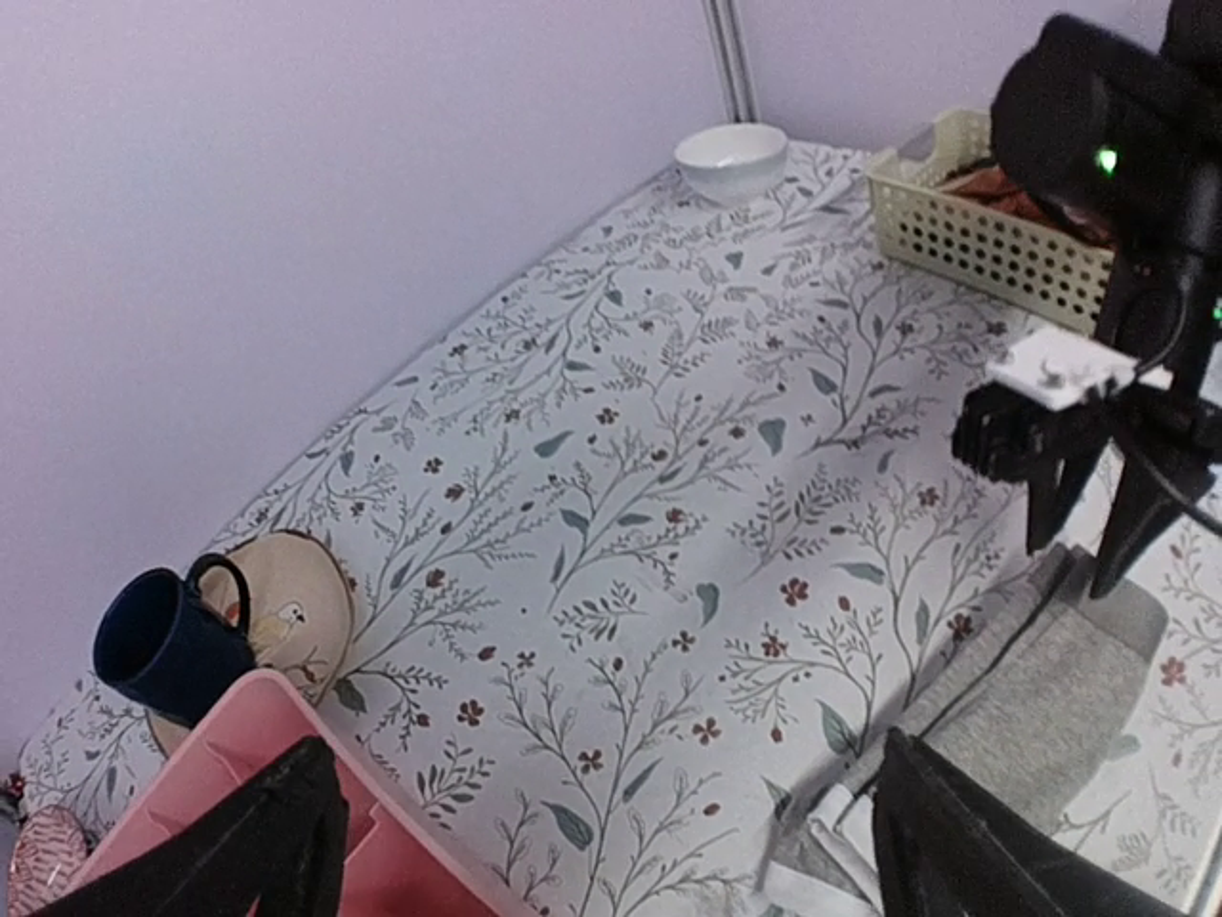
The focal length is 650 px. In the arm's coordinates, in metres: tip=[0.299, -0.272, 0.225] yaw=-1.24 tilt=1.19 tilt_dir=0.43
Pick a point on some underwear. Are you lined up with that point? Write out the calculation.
Underwear: at (1041, 698)
Spot straight below the gripper: (726, 876)
Offset right in the picture ≈ 0.160 m
Offset up in the picture ≈ 0.053 m
Picture right, in the arm's axes = (cos(yaw), sin(yaw)) = (cos(-1.24), sin(-1.24)) = (0.325, -0.946)
Picture up, in the arm's axes = (-sin(yaw), cos(yaw)) = (0.946, 0.325)
Move = offset right · picture right + offset up · picture up = 0.160 · (0.325, -0.946) + 0.053 · (0.946, 0.325) = (0.102, -0.134) m
New position = tip + move = (0.299, -0.272) + (0.102, -0.134) = (0.401, -0.406) m
Distance to move = √(0.102² + (-0.134)²) = 0.168 m
Lined up (within 0.02 m)? 0.168 ≥ 0.02, so no
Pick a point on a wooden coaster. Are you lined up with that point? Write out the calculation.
Wooden coaster: at (296, 602)
Spot straight below the gripper: (726, 876)
Offset right in the picture ≈ -0.287 m
Offset up in the picture ≈ 0.180 m
Picture right, in the arm's axes = (cos(yaw), sin(yaw)) = (cos(-1.24), sin(-1.24)) = (0.325, -0.946)
Picture up, in the arm's axes = (-sin(yaw), cos(yaw)) = (0.946, 0.325)
Move = offset right · picture right + offset up · picture up = -0.287 · (0.325, -0.946) + 0.180 · (0.946, 0.325) = (0.077, 0.330) m
New position = tip + move = (0.299, -0.272) + (0.077, 0.330) = (0.376, 0.058) m
Distance to move = √(0.077² + 0.330²) = 0.339 m
Lined up (within 0.02 m)? 0.339 ≥ 0.02, so no
